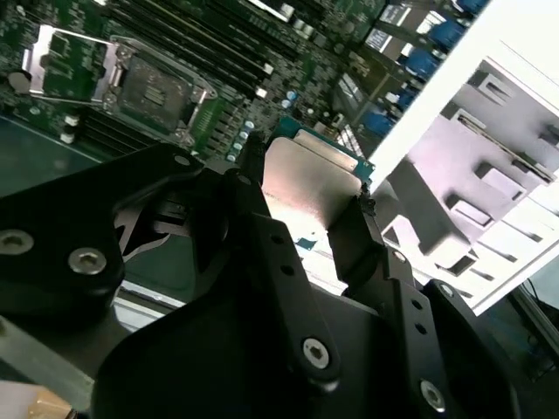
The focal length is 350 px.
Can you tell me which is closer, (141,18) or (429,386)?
(429,386)

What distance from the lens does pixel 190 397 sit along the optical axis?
5.5cm

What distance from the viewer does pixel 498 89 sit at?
0.32 m

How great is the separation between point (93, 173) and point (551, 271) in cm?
178.4

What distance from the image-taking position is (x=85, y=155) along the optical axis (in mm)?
356

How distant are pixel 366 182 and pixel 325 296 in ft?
0.24

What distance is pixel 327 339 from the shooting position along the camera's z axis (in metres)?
0.07

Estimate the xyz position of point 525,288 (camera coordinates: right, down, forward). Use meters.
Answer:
(0.893, 0.291, 1.237)

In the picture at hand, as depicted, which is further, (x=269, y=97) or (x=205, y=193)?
(x=269, y=97)

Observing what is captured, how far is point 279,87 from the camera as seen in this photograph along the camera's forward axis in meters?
0.33

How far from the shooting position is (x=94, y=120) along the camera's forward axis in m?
0.34

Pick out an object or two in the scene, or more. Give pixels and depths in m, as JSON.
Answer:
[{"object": "cpu", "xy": [301, 183], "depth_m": 0.147}]

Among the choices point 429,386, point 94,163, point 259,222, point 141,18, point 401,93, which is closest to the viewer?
point 429,386

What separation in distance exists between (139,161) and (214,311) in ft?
0.16

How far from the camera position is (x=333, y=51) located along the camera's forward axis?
0.31m

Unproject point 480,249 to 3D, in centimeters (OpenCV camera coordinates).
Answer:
(26.8, 5.5, 45.5)

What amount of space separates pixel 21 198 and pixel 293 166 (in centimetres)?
9.6

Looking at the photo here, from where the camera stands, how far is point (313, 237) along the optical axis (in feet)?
0.52
